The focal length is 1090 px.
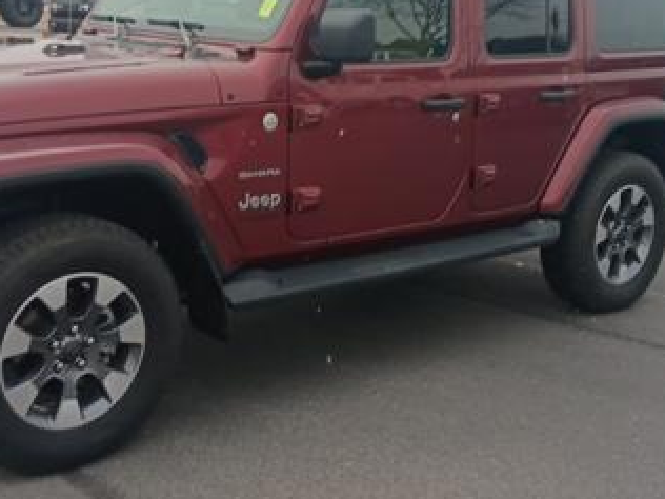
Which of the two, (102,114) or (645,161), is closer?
(102,114)

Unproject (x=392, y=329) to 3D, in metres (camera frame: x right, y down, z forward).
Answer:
(0.29, 0.38, 5.27)

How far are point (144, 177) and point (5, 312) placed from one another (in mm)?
631

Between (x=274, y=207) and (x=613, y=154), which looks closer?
(x=274, y=207)

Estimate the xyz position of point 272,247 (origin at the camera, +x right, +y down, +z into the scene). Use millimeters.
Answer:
(-229, -9, 4148)

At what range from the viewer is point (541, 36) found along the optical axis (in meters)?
5.07

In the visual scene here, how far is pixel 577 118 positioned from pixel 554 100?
0.79ft

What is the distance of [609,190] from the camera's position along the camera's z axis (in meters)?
5.41

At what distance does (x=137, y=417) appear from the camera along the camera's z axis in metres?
3.81

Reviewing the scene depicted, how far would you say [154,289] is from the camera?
3721 mm

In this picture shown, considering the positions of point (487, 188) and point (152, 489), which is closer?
point (152, 489)

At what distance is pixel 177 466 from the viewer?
3.76m

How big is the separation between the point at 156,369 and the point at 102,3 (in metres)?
2.05

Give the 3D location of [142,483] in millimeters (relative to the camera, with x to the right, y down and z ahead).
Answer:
(-627, 767, 3632)

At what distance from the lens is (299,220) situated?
4.19 m

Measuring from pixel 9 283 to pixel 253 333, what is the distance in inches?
74.0

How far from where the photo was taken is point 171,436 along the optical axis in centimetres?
399

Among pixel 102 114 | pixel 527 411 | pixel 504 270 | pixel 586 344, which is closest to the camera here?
pixel 102 114

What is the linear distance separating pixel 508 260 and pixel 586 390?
2.19m

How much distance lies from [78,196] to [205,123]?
510 millimetres

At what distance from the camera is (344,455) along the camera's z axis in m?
3.88

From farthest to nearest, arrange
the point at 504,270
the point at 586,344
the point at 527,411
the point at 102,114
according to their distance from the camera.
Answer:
the point at 504,270
the point at 586,344
the point at 527,411
the point at 102,114

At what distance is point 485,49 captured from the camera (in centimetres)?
477
